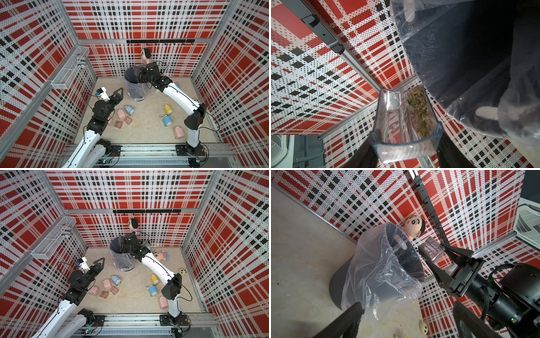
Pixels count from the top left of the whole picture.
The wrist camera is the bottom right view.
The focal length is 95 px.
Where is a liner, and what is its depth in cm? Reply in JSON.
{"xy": [381, 272], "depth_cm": 20.1}
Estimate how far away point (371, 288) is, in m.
0.208
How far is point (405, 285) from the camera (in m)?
0.234
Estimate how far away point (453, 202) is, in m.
0.531
